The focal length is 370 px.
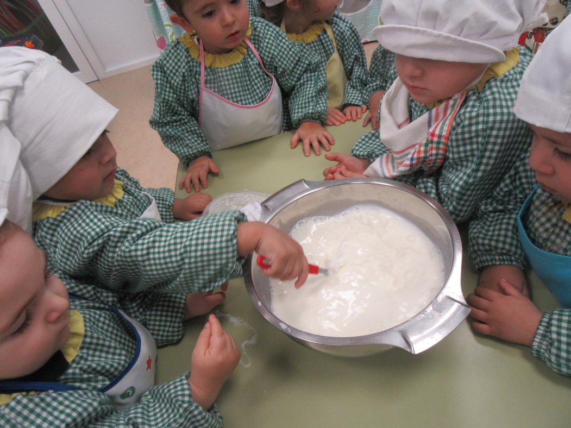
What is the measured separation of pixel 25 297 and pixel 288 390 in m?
0.41

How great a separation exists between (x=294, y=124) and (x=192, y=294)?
64 cm

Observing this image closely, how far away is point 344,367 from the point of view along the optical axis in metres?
0.63

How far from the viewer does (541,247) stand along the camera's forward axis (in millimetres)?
676

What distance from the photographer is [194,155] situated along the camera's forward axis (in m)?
1.10

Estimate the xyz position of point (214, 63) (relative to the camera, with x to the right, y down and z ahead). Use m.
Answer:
(-0.20, -0.43, 1.06)

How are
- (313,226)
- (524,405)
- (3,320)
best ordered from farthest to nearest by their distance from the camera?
1. (313,226)
2. (524,405)
3. (3,320)

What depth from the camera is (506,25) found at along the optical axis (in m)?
0.61

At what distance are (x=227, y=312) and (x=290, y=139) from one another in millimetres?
559

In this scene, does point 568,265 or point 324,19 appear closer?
point 568,265

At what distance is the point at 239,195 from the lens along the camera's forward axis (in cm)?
94

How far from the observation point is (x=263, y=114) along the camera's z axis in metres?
1.11

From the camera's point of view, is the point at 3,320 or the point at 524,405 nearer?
the point at 3,320

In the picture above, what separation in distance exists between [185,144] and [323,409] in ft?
2.64

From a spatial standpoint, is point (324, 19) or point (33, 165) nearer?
point (33, 165)

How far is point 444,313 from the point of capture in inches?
20.8

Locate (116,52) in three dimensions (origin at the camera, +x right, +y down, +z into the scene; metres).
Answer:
(-1.28, -1.22, 2.84)

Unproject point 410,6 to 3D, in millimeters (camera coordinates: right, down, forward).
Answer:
(211, -351, 634)

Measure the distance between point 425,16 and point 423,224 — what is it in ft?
1.23

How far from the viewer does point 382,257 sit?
75 centimetres

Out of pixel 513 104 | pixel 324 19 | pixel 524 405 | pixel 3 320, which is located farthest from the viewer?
pixel 324 19

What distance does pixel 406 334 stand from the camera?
1.70 ft

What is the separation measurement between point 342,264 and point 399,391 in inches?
9.9
